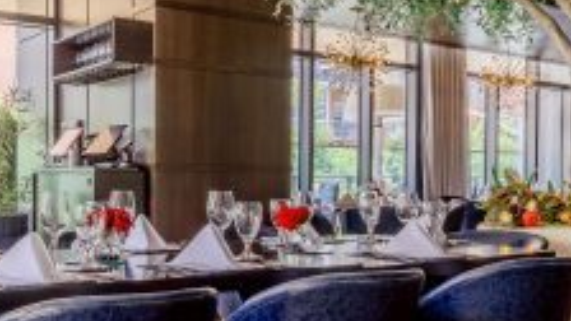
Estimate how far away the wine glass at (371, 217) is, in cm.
330.5
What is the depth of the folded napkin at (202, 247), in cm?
270.1
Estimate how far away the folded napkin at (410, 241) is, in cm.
311.8
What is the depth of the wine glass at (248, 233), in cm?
282.1
